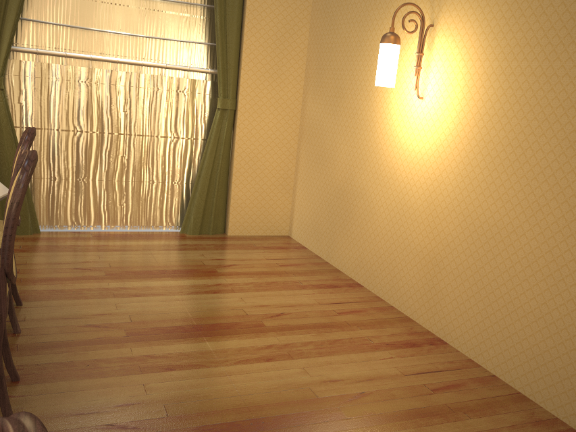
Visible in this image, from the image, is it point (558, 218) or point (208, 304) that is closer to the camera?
point (558, 218)

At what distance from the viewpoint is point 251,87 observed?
486 cm

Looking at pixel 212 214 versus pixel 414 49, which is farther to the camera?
pixel 212 214

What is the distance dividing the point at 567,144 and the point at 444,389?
1.20 m

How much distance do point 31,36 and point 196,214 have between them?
5.84 feet

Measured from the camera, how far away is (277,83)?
16.2ft

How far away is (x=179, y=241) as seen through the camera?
186 inches

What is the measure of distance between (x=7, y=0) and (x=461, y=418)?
3.86m

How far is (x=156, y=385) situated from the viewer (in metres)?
2.50

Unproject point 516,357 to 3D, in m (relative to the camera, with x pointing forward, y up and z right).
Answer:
(2.76, -0.66, 1.07)

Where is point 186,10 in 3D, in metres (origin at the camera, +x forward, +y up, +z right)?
(4.76, 1.62, -0.80)

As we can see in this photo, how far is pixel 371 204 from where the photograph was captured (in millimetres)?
3983

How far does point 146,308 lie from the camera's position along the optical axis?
3304 mm

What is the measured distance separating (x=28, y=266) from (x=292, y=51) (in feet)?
8.57

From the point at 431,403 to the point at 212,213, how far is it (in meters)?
2.87

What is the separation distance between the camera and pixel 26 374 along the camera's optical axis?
8.13ft

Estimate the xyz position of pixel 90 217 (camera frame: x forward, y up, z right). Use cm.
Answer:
(478, -1, -156)

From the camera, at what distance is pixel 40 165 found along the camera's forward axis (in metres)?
4.56

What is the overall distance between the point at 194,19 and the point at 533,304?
11.3 feet

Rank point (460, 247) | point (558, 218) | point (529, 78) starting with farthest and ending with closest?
1. point (460, 247)
2. point (529, 78)
3. point (558, 218)

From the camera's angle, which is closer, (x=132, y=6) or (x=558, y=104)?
(x=558, y=104)

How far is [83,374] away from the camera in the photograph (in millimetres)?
2529

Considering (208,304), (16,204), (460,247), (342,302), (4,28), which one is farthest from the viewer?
(4,28)
